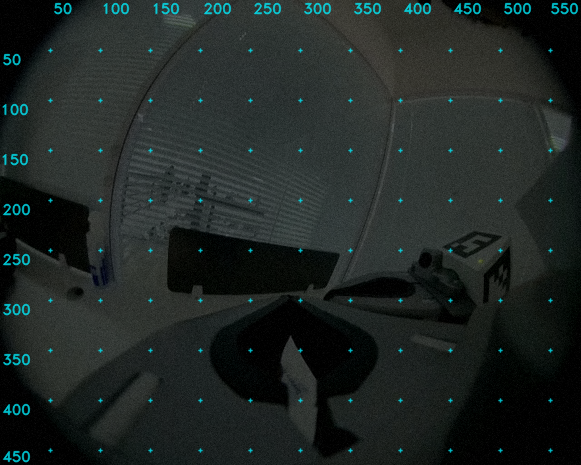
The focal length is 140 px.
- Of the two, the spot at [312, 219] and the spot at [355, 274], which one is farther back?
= spot at [355, 274]
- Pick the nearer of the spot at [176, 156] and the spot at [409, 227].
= spot at [176, 156]
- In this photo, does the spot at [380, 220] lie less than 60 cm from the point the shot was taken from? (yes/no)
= no
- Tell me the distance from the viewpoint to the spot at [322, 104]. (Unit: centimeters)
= 45.7
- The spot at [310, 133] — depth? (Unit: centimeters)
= 47.9
